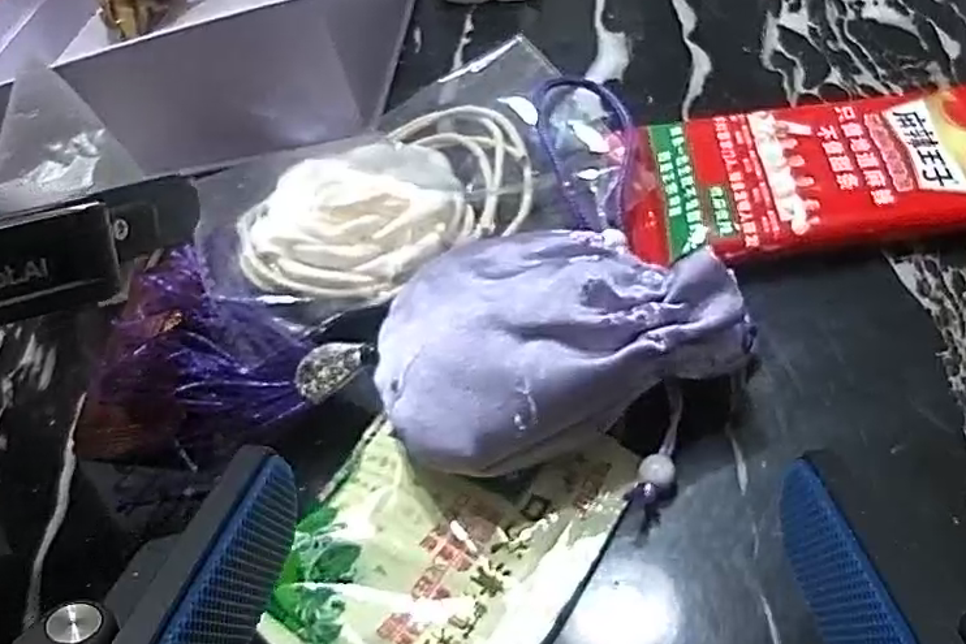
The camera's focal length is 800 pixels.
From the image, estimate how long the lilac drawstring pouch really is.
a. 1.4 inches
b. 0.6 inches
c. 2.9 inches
c
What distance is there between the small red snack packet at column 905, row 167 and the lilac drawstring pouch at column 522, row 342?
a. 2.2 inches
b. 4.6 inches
b
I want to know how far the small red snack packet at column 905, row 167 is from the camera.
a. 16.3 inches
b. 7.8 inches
b
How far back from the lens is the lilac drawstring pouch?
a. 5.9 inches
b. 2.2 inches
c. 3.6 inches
a
